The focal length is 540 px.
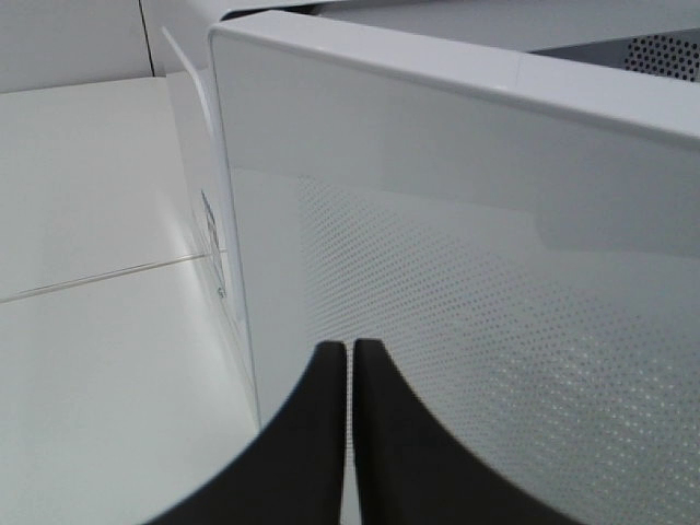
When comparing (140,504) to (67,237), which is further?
(67,237)

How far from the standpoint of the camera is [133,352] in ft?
1.357

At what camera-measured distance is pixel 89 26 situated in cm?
78.3

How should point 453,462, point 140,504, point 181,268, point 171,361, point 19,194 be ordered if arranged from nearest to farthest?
point 453,462, point 140,504, point 171,361, point 181,268, point 19,194

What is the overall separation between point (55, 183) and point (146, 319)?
0.993ft

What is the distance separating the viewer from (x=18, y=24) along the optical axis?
29.68 inches

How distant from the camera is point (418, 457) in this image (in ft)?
0.241

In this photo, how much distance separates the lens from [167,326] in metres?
0.436

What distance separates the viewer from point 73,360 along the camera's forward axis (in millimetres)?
412

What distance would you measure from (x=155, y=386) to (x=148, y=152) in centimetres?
40.1

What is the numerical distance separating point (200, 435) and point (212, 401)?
2.7cm

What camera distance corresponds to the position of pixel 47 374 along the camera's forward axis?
40.1cm

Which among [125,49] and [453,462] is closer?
[453,462]

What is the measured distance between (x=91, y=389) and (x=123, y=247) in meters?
0.181

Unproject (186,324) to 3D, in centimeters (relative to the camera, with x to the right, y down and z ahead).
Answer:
(-13.0, 6.9, 43.7)

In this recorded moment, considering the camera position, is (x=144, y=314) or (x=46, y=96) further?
(x=46, y=96)

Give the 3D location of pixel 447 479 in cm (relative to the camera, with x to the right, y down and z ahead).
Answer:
(1.2, 3.0, 6.8)

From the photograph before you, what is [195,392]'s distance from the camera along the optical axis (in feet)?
1.237

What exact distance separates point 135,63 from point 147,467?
2.225 ft

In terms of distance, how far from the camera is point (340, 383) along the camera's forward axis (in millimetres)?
99

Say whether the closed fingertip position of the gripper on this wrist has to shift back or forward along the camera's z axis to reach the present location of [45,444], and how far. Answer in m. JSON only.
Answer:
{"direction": "forward", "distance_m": 0.228}

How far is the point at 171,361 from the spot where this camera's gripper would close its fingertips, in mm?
317

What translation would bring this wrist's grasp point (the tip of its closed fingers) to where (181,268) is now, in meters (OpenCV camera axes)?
(-0.155, -0.004, 0.383)

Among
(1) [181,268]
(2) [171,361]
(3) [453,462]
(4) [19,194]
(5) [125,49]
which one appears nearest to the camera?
(3) [453,462]

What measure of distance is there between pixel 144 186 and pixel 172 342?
26.9 centimetres

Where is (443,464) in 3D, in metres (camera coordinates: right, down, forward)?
(0.013, 0.030, 0.072)

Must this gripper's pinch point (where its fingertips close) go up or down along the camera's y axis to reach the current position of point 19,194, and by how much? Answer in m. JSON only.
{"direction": "up", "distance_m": 0.083}
